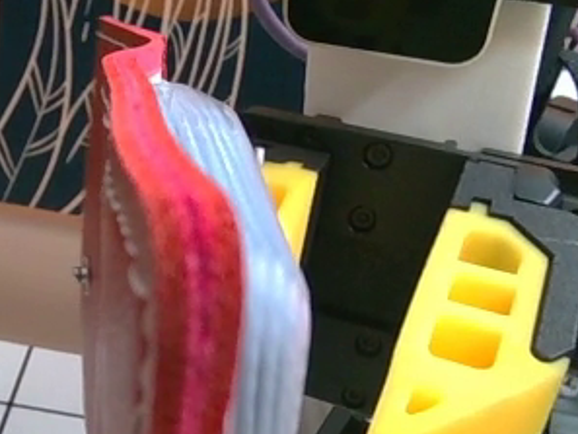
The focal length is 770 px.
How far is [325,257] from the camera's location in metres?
0.187

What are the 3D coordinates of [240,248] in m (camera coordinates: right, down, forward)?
(-0.003, 0.002, 0.051)

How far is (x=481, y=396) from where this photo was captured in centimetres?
12.2

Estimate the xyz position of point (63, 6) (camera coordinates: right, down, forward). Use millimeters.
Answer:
(-192, -179, 654)

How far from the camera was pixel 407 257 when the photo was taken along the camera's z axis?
18.3cm

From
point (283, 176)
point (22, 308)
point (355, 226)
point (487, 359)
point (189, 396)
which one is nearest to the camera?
point (189, 396)

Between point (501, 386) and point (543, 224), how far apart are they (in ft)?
0.145

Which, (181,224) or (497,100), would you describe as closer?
(181,224)

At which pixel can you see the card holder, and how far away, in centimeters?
(178, 339), 5.0 centimeters

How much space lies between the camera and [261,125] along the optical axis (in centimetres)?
18.2

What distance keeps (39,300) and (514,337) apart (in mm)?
687

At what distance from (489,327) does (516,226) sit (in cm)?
3.0

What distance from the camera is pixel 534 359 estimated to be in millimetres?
128

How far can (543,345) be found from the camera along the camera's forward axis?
0.130 meters

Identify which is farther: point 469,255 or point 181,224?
point 469,255

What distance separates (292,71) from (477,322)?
58.0 centimetres

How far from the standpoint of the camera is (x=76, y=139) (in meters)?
0.699

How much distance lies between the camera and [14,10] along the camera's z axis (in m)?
0.651
